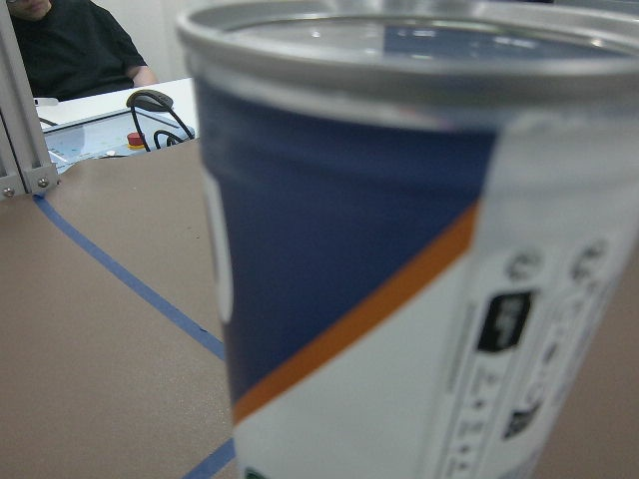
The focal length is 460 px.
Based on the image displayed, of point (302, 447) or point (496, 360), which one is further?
point (302, 447)

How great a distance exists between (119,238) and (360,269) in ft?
1.211

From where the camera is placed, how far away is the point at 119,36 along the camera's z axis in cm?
156.0

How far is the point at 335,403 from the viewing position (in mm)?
107

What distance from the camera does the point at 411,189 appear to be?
3.48 inches

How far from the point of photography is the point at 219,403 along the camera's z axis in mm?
265

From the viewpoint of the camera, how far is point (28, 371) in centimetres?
28.1

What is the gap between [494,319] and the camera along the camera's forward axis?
0.327 ft

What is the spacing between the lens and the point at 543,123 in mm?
90

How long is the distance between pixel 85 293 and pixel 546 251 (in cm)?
33.5

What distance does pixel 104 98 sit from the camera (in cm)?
113.5

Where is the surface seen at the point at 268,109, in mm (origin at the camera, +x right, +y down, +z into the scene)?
(-11, -28, 99)

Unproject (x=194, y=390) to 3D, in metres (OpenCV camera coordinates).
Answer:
(-0.074, 0.088, 0.273)

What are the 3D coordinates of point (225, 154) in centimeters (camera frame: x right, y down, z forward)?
(-2.3, -2.1, 11.3)

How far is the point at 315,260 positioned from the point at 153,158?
52.2cm

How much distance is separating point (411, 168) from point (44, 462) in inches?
9.73

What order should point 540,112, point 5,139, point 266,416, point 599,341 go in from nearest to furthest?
point 540,112 < point 266,416 < point 599,341 < point 5,139

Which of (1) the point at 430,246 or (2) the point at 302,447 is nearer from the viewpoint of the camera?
(1) the point at 430,246

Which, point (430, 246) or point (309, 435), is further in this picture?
point (309, 435)

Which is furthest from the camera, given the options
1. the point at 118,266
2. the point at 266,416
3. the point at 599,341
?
the point at 118,266

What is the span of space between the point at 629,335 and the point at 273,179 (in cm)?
32.7

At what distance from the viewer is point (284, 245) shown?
9.9 cm

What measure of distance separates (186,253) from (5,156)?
216 millimetres
